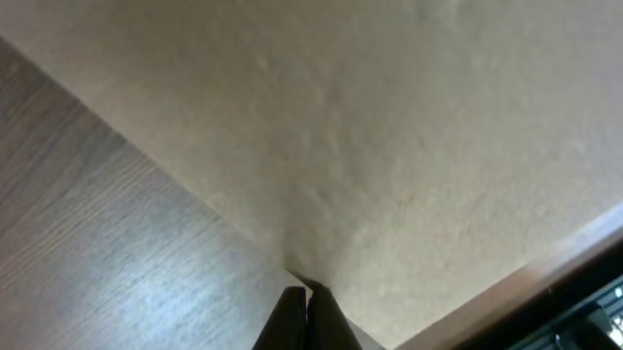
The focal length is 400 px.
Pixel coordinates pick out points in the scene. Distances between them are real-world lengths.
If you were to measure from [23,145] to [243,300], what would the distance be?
14.3 centimetres

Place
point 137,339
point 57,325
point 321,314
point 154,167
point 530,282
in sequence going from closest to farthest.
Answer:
point 321,314 → point 154,167 → point 57,325 → point 137,339 → point 530,282

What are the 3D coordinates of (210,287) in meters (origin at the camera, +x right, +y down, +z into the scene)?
(-0.059, 0.065, 0.233)

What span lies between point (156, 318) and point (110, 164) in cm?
10.7

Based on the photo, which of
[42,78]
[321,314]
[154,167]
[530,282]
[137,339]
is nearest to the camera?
[321,314]

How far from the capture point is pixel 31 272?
19.9cm

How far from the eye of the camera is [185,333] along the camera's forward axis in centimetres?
24.8

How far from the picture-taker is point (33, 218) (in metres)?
0.18

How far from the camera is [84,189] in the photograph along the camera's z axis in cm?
18.3

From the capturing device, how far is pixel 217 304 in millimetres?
242

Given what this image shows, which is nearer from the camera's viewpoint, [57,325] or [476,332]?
[57,325]

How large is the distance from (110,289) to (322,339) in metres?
0.19

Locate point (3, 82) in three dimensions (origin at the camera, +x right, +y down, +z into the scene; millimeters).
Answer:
(-119, -36, 152)

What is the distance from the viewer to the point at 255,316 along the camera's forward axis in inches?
10.05

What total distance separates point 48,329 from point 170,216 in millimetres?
101

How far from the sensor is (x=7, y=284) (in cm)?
19.9

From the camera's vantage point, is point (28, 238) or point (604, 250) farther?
point (604, 250)

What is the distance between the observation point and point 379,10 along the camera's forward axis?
0.10m

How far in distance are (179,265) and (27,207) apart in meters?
0.08

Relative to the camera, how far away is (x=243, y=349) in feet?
0.89

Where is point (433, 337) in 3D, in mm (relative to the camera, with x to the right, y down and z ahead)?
(99, 131, 320)

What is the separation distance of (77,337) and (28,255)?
0.211 feet

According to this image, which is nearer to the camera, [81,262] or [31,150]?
[31,150]
